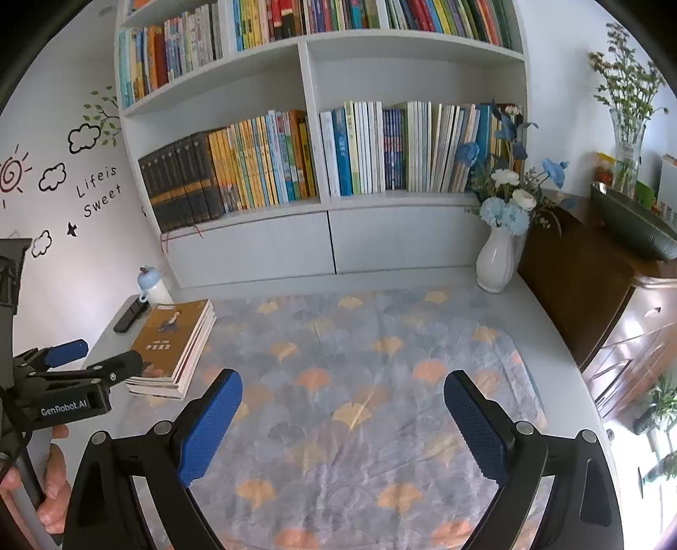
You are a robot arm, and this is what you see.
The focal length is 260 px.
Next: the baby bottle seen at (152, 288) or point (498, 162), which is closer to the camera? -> point (498, 162)
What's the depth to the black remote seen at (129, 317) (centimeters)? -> 60.3
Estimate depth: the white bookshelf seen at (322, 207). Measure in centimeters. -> 55.3
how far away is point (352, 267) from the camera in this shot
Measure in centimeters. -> 64.8
